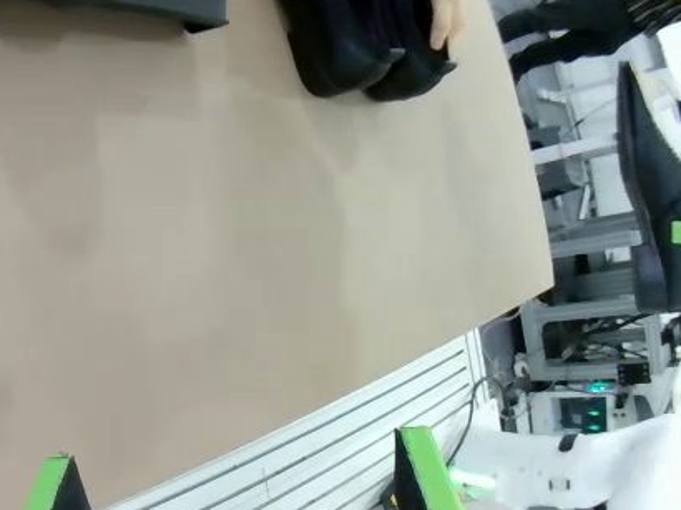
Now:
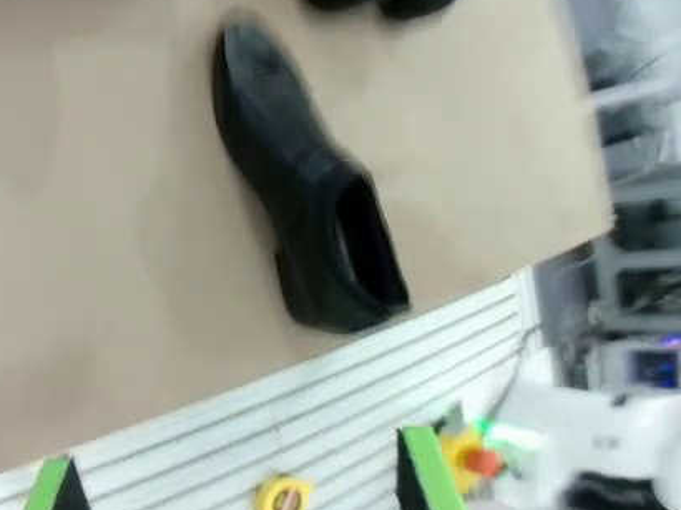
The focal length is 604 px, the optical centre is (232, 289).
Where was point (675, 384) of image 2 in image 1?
[604, 428]
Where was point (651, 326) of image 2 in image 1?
[578, 374]
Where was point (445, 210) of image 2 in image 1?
[419, 274]
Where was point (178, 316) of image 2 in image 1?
[206, 375]
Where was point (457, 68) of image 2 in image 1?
[426, 145]
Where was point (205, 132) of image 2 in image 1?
[225, 204]
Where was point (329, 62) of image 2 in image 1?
[324, 141]
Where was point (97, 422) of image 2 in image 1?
[137, 477]
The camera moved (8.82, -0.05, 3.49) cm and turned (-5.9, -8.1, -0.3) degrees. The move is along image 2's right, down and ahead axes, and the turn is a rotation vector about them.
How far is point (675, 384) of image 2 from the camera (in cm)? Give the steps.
In image 1: (604, 428)
Lens distortion: too large to triangulate
Estimated depth ≈ 217.8 cm
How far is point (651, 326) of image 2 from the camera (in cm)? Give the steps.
In image 1: (578, 374)
Lens distortion: too large to triangulate
Estimated depth ≈ 226.6 cm
